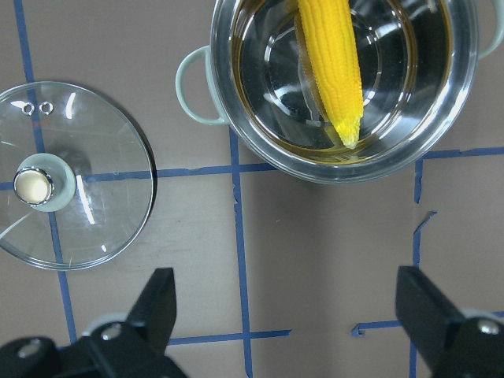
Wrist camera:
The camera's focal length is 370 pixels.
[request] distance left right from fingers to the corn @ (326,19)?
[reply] right: 4.8 cm
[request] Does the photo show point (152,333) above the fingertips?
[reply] no
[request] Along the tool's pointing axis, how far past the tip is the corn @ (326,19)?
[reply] 23.2 cm
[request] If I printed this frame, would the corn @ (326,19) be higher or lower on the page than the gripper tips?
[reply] higher
